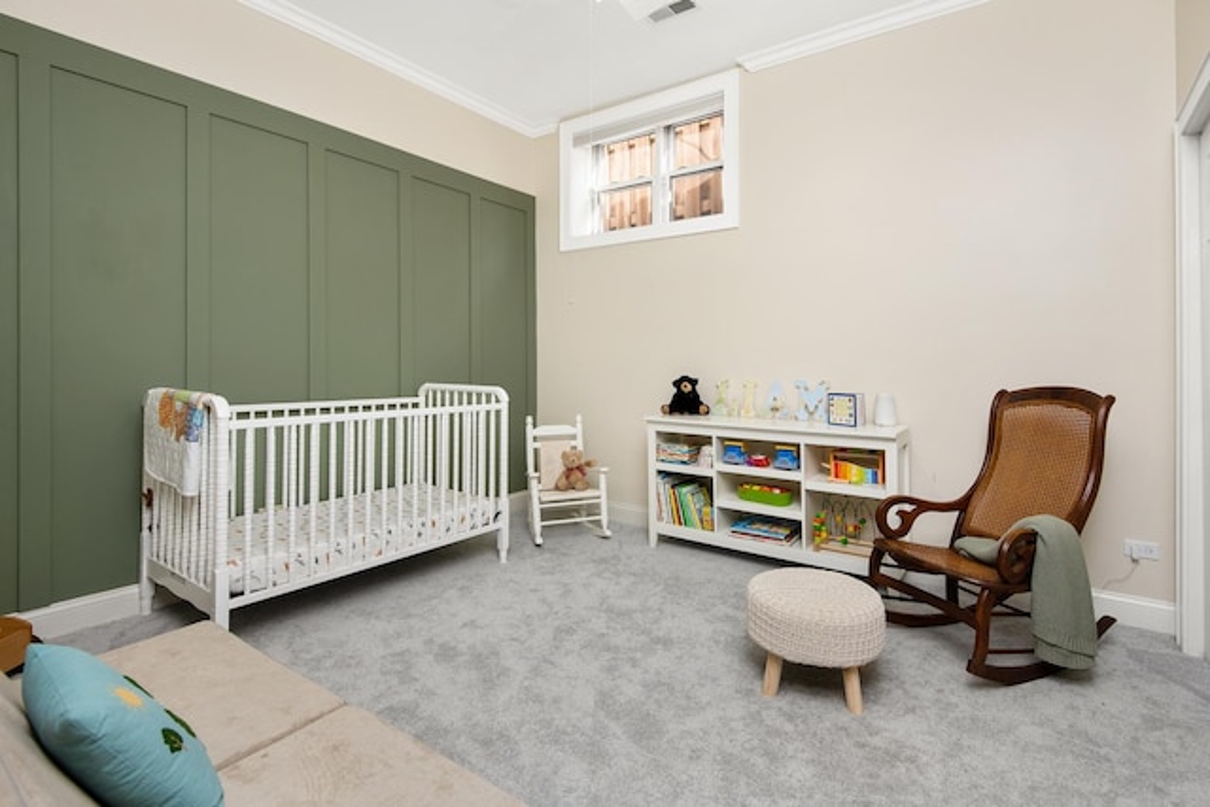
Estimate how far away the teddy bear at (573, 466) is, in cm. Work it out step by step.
Edges: (573, 447), (573, 491)
Physical size ≈ 27.8 cm
Size in pixels = 491 - 447 = 44 px
Focal length ≈ 580 px
Distance from the camera = focal length × physical size / size in pixels = 580 × 27.8 / 44 = 366.5 cm
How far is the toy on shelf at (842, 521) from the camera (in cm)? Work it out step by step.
Edges: (812, 522), (873, 522)
Physical size ≈ 32.7 cm
Size in pixels = 873 - 812 = 61 px
Distance from the camera = focal length × physical size / size in pixels = 580 × 32.7 / 61 = 310.9 cm
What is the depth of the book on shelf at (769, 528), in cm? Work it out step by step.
Edges: (731, 524), (800, 534)
Physical size ≈ 38.5 cm
Size in pixels = √((800 - 731)² + (534 - 524)²) = 70 px
Distance from the camera = focal length × physical size / size in pixels = 580 × 38.5 / 70 = 319.0 cm
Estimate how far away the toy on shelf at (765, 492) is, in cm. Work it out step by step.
Edges: (736, 489), (793, 498)
Physical size ≈ 31.4 cm
Size in pixels = √((793 - 736)² + (498 - 489)²) = 58 px
Distance from the camera = focal length × physical size / size in pixels = 580 × 31.4 / 58 = 314.0 cm
